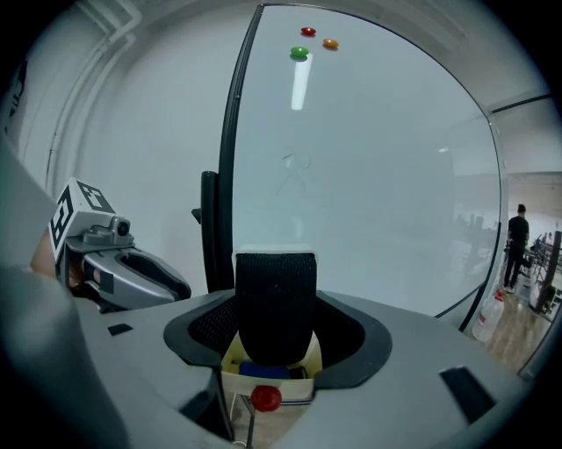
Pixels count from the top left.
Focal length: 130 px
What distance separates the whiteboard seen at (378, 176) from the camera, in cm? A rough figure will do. I'd say 15 cm.
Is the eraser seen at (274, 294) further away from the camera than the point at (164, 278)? No.
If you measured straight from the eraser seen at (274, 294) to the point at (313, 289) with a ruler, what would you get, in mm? That's roughly 28 mm.
